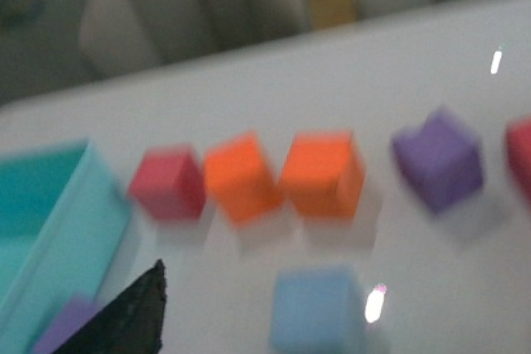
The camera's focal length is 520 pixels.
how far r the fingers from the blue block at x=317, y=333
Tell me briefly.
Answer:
The gap from the gripper tips to the blue block at x=317, y=333 is around 28.3 cm.
